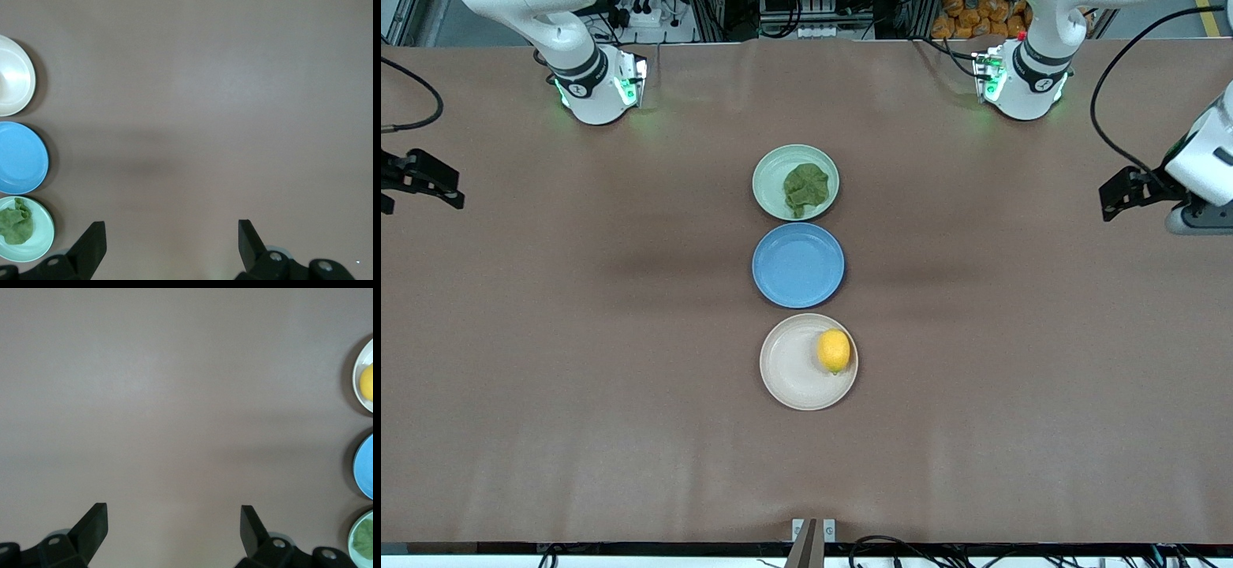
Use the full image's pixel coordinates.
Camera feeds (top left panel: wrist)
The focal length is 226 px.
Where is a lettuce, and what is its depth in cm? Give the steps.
Location: (14, 225)
Edges: (16, 198), (16, 244)
Size in pixels = 244 - 198 = 46 px
Real size ≈ 13.4 cm
Depth = focal length × real size / size in pixels = 226 × 13.4 / 46 = 65.8 cm
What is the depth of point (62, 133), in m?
0.607
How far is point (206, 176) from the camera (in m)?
0.617
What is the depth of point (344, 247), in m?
0.641
